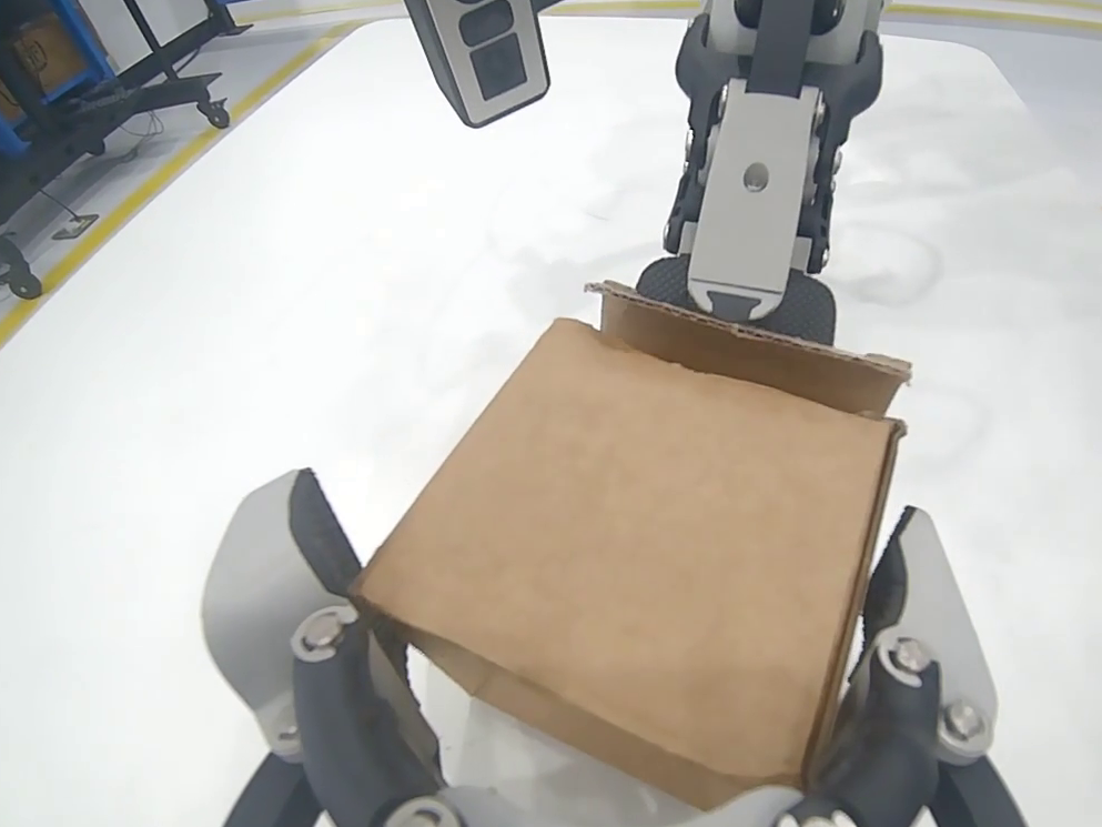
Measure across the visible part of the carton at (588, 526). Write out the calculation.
Real span ≈ 8.5 cm
Opposite edges: (427, 483), (860, 600)
Span in the image = √((860 - 427)² + (600 - 483)²) = 449 px
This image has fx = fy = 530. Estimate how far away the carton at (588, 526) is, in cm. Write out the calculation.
Depth = focal length × real span / span in the image = 530 × 8.5 / 449 = 10.0 cm
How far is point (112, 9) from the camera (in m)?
1.903
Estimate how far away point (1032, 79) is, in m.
1.750
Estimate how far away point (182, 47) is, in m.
2.278
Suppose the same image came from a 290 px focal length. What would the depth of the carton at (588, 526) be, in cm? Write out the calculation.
Depth = focal length × real span / span in the image = 290 × 8.5 / 449 = 5.5 cm
